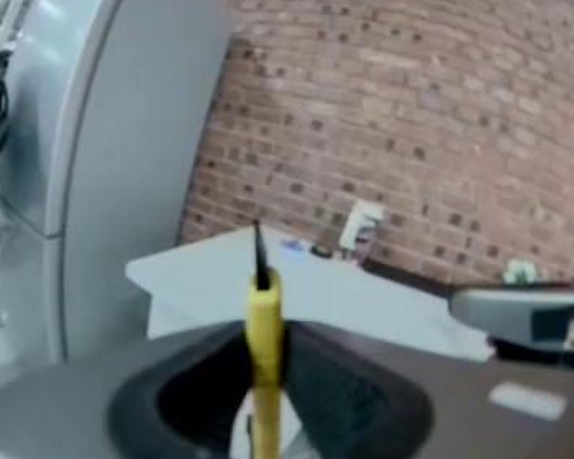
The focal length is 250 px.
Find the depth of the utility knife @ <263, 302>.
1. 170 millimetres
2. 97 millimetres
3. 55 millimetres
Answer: 2. 97 millimetres
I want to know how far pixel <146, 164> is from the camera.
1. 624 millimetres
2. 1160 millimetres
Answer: 1. 624 millimetres
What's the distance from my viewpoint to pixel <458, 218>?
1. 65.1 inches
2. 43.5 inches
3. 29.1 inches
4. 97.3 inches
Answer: 3. 29.1 inches
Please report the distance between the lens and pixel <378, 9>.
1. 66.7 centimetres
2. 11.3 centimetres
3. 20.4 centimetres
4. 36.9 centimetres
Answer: 1. 66.7 centimetres
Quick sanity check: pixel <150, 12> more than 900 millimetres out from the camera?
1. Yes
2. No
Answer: 2. No
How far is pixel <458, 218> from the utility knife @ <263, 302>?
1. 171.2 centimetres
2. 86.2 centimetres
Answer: 2. 86.2 centimetres
